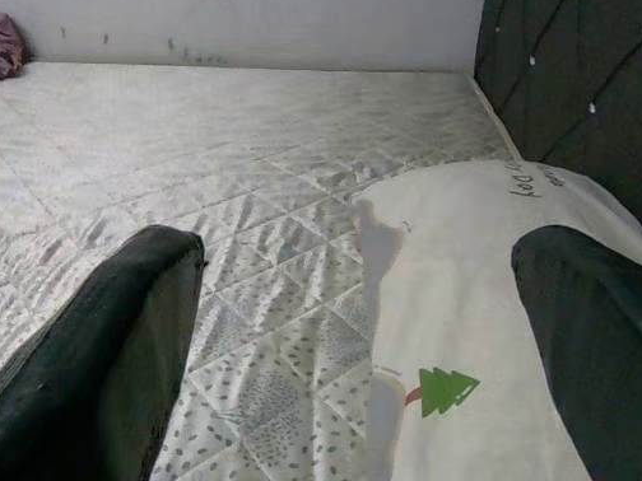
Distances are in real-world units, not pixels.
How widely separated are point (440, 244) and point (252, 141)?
615 mm

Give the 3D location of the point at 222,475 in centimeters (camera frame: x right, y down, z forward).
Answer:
(-8.9, 21.1, 48.0)

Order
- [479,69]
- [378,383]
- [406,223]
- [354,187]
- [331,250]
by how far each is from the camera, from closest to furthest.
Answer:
[378,383] → [406,223] → [331,250] → [354,187] → [479,69]

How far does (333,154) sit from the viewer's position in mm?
992

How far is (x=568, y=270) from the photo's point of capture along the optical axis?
0.087m

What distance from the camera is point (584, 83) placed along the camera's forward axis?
2.435ft

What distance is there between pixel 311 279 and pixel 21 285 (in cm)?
37.9

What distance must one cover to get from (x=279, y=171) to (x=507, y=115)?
1.641ft

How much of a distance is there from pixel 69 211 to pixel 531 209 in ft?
2.235

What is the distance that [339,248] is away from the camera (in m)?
0.756

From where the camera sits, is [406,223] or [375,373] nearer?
[375,373]

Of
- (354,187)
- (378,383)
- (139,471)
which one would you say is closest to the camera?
(139,471)

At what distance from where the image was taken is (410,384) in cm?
41.3

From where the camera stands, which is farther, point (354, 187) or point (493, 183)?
point (354, 187)

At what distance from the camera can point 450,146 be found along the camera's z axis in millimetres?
1020

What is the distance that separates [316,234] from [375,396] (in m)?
0.368

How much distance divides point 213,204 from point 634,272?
31.63 inches

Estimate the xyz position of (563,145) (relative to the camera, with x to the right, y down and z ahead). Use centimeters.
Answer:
(38.0, -14.9, 80.6)

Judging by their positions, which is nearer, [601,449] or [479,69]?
[601,449]

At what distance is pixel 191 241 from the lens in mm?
96

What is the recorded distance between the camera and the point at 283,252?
29.44 inches

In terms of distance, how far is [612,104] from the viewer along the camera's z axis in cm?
66.5

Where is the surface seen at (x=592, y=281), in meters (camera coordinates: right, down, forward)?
(0.042, 0.006, 0.080)
